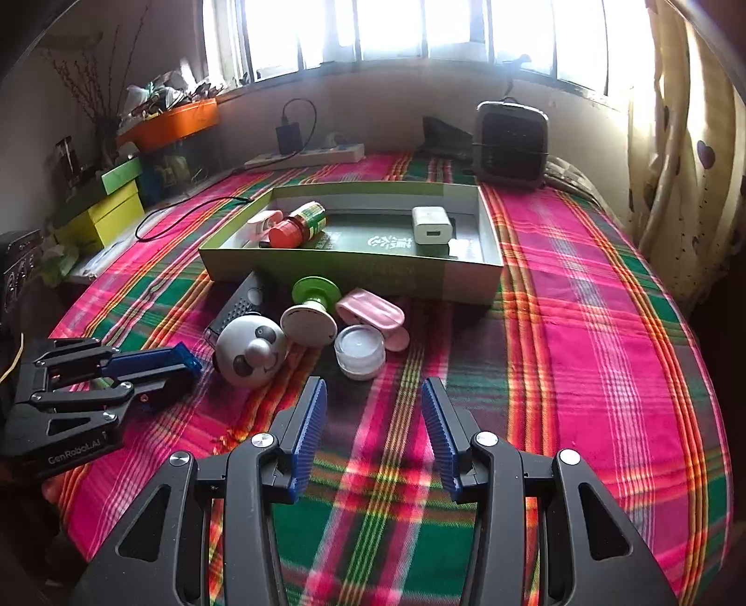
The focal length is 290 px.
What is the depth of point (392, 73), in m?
0.44
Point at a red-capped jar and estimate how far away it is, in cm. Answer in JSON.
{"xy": [296, 225], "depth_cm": 24.2}
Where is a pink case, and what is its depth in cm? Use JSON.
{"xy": [374, 311], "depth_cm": 16.4}
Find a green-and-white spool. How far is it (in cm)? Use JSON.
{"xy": [309, 303], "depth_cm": 17.0}
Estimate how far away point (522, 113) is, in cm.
29.3
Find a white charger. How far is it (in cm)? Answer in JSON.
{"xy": [432, 223], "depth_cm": 23.5}
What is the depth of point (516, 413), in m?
0.13
